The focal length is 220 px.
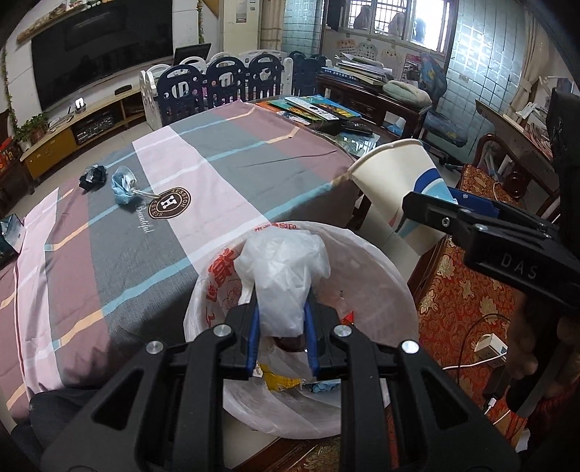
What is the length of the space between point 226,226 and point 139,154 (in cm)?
37.5

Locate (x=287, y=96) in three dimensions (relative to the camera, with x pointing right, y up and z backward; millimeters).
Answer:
(24, 474, -673)

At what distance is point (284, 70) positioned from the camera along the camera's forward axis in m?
1.628

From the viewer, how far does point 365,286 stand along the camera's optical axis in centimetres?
32.3

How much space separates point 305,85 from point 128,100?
71.84 inches

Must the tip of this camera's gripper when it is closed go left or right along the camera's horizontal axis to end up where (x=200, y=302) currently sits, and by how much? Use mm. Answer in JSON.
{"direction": "left", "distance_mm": 93}

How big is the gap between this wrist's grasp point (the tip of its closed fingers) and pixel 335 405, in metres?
0.198

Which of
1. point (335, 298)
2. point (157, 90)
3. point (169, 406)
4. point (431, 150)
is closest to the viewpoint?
point (169, 406)

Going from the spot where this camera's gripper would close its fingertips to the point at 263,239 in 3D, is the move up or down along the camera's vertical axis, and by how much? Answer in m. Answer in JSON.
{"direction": "up", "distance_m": 0.032}

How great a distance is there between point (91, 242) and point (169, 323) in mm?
214

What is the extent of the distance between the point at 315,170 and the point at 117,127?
2.445 meters

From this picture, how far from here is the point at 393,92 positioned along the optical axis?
0.719 metres

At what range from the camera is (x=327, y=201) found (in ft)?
1.374

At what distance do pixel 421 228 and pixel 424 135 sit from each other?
2.272 meters

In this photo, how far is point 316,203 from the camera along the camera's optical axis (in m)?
0.395

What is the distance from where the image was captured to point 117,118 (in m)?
1.573

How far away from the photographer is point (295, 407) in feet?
0.788

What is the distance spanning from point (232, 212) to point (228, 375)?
302mm

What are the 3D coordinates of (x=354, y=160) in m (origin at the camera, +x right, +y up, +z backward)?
(0.169, 0.165, -0.470)

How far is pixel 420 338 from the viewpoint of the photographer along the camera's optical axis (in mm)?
308

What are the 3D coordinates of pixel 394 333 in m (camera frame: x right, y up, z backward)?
(0.154, -0.135, -0.249)

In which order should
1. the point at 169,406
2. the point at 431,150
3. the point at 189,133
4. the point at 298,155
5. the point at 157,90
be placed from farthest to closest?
the point at 431,150
the point at 157,90
the point at 189,133
the point at 298,155
the point at 169,406

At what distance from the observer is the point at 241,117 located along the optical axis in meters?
0.614

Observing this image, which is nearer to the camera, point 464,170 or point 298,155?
point 298,155

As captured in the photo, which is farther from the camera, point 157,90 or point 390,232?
point 157,90

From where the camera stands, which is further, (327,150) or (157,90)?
(157,90)

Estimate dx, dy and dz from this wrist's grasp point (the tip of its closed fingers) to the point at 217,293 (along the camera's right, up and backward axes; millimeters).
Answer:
(-82, -44, -146)
